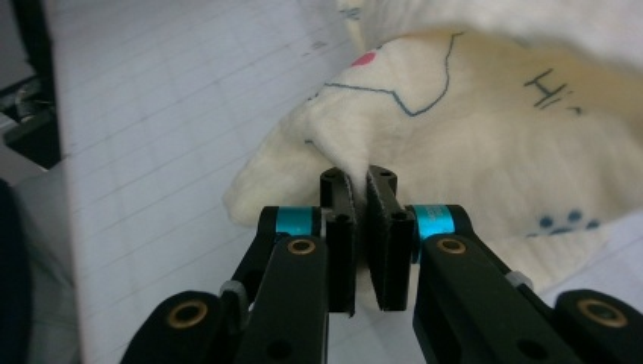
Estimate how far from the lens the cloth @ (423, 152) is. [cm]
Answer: 13.2 centimeters
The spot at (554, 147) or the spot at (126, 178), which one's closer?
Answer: the spot at (554, 147)
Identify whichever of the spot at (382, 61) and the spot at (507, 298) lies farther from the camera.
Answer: the spot at (382, 61)
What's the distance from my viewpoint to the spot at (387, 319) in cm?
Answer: 12.4 centimeters
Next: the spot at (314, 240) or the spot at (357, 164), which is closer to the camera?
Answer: the spot at (314, 240)
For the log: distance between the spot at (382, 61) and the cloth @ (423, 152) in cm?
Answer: 4.7 centimeters
